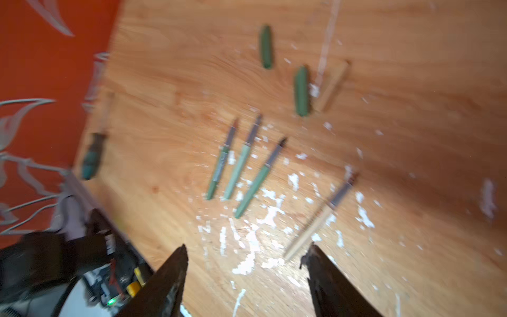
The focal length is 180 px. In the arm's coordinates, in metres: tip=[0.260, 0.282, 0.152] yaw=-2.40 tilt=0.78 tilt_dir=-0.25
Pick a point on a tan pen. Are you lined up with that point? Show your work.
Tan pen: pixel (320, 217)
Going straight down, the gripper lands at: (303, 218)
Error right in the image ≈ 0.020 m
Error up in the image ≈ 0.002 m
Image right, in the arm's axes = (cos(yaw), sin(yaw)) = (cos(-2.40), sin(-2.40)) = (-0.737, -0.675)
Image up, in the arm's axes = (-sin(yaw), cos(yaw)) = (0.675, -0.737)
Move = error right * image right + error up * image up = 0.020 * (-0.737, -0.675) + 0.002 * (0.675, -0.737) = (-0.013, -0.015) m
Target = tip + move = (0.260, 0.282) + (-0.013, -0.015) = (0.247, 0.267) m
Length of the move = sqrt((-0.013)^2 + (-0.015)^2) = 0.01985 m
Lined up (within 0.02 m)? 0.01985 < 0.02, so yes
